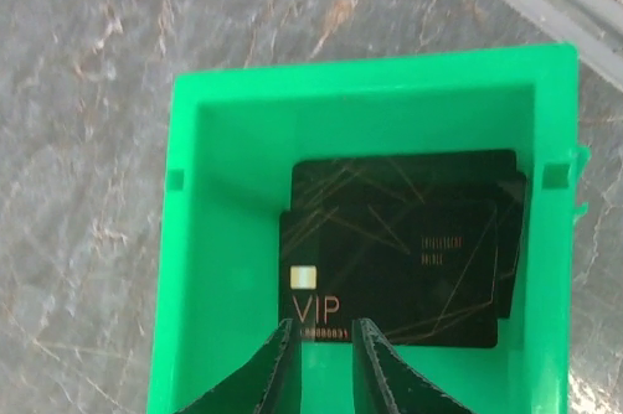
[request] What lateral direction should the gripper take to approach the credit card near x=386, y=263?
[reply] right
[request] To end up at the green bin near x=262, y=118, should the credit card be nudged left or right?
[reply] left
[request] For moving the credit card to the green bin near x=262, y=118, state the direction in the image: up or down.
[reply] up
